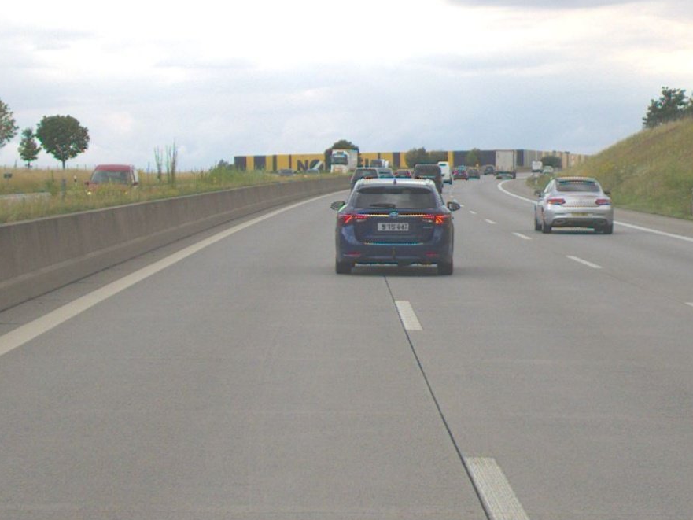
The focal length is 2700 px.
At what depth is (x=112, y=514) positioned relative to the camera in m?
12.1

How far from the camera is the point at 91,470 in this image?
13.9m

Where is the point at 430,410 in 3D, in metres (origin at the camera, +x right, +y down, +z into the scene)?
(0.54, 0.96, 17.39)

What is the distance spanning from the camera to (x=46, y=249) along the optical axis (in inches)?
1266

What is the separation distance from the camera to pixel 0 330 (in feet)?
82.5

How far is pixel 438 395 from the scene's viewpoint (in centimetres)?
1856

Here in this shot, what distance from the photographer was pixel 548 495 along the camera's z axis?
12.9m

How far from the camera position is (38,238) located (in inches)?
1239

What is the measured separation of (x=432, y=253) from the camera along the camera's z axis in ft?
125

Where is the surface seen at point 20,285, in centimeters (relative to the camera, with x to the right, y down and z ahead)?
(-351, 27, 2909)

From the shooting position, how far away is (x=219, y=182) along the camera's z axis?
2739 inches
